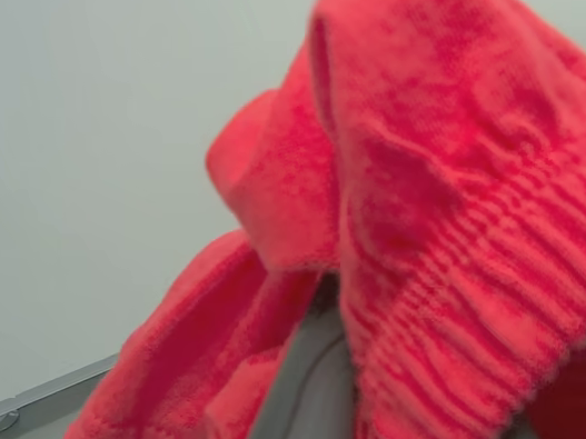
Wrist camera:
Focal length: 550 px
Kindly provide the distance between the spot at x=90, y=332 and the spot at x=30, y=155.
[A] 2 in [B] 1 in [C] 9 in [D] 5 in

[C] 9 in

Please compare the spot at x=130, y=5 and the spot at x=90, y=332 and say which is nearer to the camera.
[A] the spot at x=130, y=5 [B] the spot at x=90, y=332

[A] the spot at x=130, y=5

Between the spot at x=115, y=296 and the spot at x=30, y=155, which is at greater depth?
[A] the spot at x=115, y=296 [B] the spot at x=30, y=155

[A] the spot at x=115, y=296

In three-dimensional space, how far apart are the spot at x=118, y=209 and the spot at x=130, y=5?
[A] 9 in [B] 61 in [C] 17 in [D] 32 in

[A] 9 in

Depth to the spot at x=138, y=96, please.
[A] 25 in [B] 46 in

[A] 25 in

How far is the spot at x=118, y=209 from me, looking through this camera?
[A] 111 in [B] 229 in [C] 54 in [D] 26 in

[D] 26 in

